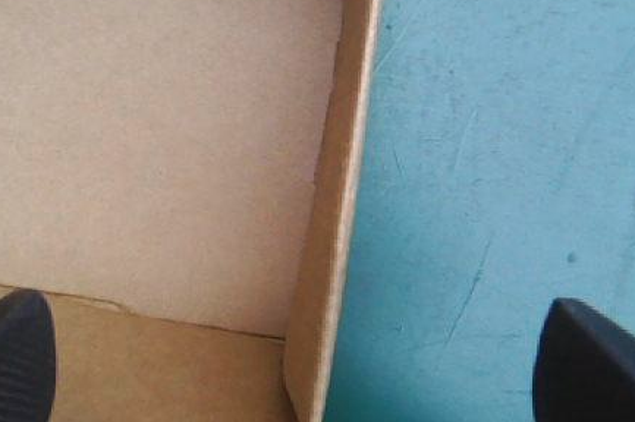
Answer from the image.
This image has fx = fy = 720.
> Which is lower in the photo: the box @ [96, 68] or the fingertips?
the fingertips
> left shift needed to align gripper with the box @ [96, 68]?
yes
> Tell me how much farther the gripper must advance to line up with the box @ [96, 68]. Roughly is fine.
about 19 cm
